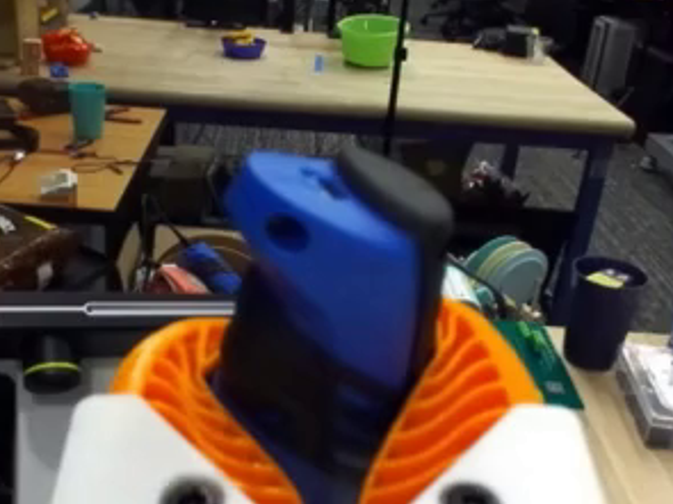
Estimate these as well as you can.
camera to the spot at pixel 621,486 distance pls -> ~733 millimeters.
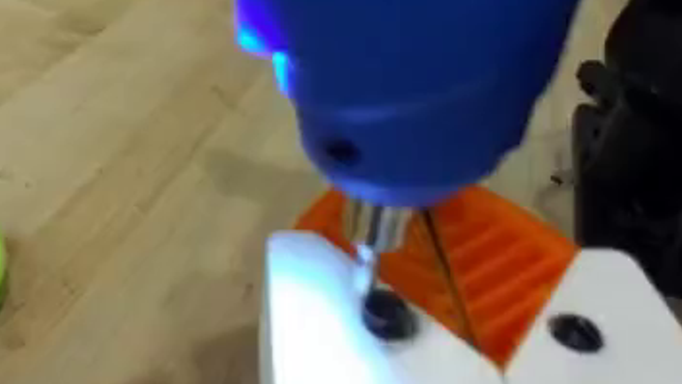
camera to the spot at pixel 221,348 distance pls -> ~341 millimeters.
